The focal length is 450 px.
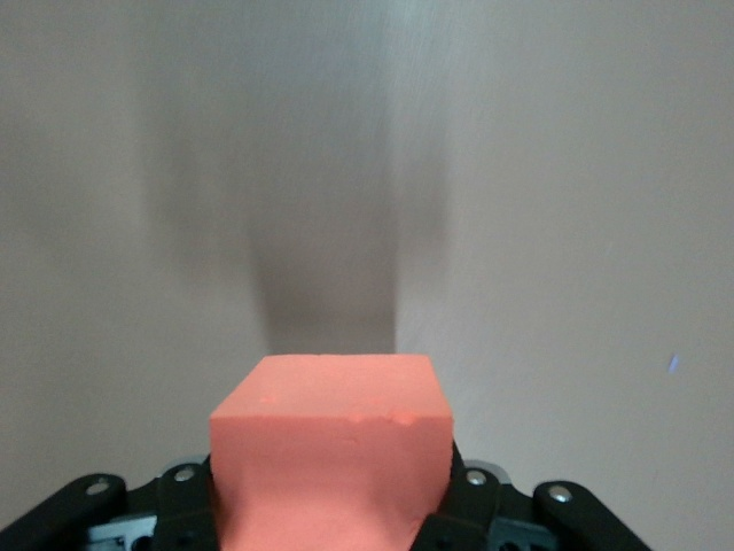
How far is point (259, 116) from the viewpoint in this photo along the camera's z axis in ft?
0.697

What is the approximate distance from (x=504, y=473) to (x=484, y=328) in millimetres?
83

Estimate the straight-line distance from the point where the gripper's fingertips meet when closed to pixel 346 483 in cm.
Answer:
5.4

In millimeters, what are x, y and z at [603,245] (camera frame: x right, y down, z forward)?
(118, -18, 224)

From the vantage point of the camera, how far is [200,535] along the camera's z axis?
85mm

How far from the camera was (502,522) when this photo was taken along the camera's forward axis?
104 millimetres

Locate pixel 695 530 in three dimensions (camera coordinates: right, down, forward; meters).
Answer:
(0.184, 0.142, 0.251)

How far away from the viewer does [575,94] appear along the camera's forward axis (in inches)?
8.37

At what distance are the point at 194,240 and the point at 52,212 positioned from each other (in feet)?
0.234

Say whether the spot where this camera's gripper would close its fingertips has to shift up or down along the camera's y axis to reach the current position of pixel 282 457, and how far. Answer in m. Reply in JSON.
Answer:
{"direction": "up", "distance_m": 0.018}

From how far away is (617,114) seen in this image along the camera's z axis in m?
0.214

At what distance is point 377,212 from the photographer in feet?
0.724

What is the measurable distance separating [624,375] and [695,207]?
9.3cm

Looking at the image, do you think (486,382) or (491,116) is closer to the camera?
(491,116)

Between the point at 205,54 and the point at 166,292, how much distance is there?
117 millimetres

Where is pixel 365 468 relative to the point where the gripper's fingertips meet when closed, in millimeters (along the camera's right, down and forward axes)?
(9, -15, -53)

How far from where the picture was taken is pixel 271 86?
0.211 metres

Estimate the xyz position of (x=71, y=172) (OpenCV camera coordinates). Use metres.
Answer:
(-0.146, -0.053, 0.215)

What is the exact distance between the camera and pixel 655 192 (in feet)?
0.724

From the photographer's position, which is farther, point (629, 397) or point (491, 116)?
point (629, 397)

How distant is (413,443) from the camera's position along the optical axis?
0.111 m

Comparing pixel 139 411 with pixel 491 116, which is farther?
pixel 139 411

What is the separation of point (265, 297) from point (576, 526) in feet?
0.558

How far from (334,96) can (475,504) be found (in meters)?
0.182

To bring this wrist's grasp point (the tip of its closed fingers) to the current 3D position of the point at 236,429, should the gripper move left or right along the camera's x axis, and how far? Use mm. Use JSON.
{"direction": "left", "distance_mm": 23}
